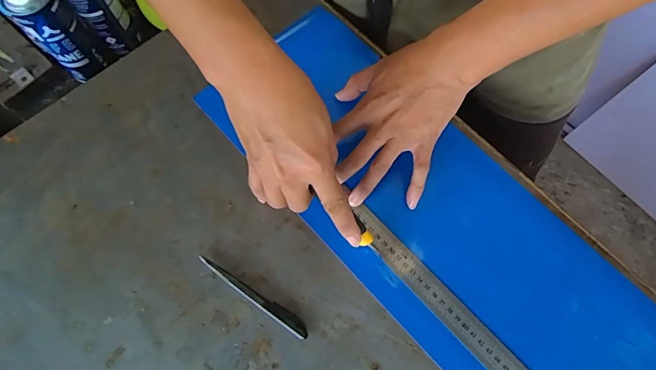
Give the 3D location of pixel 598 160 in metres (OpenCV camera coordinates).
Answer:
(1.113, -0.103, 1.593)

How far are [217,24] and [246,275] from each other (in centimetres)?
23.7

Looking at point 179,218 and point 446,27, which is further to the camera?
point 179,218

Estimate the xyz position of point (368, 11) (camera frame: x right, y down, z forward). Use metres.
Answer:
(0.050, -0.214, 0.481)

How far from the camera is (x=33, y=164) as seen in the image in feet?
1.411

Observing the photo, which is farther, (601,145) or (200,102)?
(601,145)

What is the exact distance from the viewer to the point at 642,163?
1540 mm

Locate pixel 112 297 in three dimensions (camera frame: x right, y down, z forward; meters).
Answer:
(-0.212, 0.111, 0.385)

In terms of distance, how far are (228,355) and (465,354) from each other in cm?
22.5

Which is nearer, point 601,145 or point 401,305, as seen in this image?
point 401,305

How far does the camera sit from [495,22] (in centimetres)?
32.0

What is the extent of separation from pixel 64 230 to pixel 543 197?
1.680ft

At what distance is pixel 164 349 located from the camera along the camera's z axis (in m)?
0.372

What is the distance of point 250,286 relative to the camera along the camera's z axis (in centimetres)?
39.1

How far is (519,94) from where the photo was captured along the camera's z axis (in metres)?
0.502

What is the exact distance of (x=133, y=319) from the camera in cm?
38.0

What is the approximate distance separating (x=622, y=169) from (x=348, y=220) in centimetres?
169.8

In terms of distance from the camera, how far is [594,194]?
1.197m

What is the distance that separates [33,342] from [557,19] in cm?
53.7

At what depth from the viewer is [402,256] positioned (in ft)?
1.316

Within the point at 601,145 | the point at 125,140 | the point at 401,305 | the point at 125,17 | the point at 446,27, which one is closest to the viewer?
the point at 446,27

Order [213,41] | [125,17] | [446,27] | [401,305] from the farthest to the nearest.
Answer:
1. [125,17]
2. [401,305]
3. [446,27]
4. [213,41]

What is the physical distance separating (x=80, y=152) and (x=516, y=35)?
455 mm
